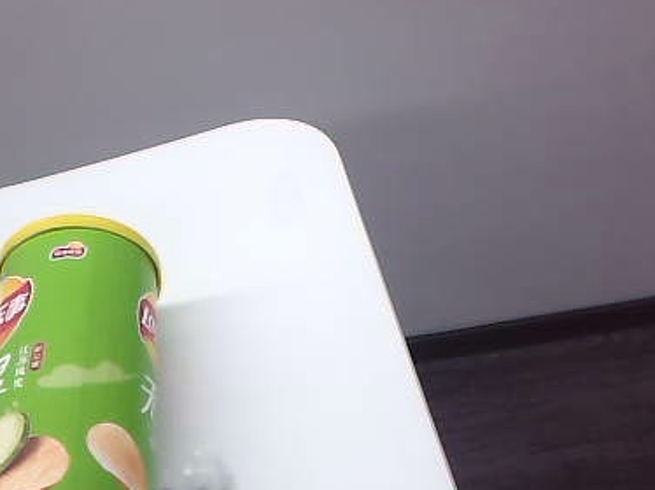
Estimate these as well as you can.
> camera to the spot at column 457, row 93 distance pls
(in centimetres) A rough figure will do. Number only.
86
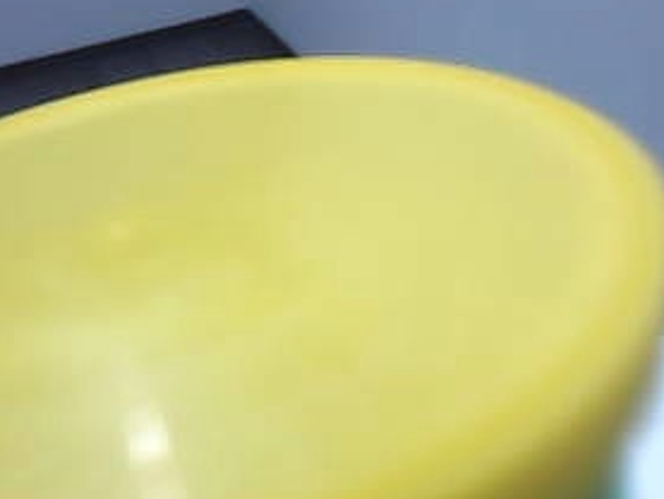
> camera to the spot at column 377, row 8 distance pls
(in centimetres) A rough figure will do. Number only.
199
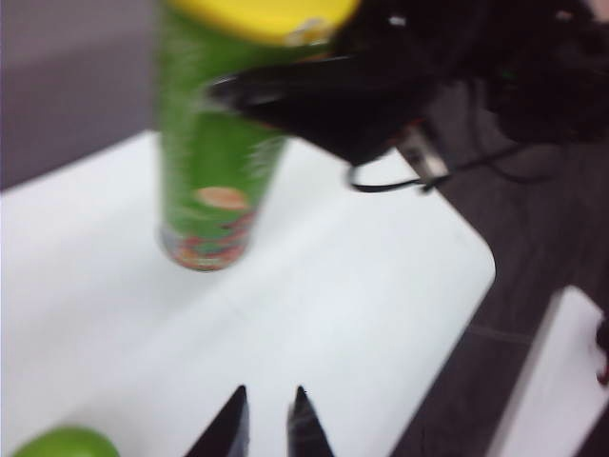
> camera to the spot at column 183, row 164 distance pls
(in centimetres) A rough figure will do. Number only.
22
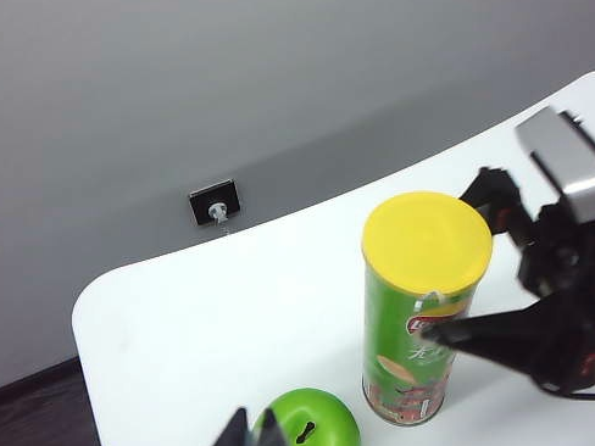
> camera to the spot at column 211, row 71 distance pls
(in centimetres) A rough figure will do. Number only.
82
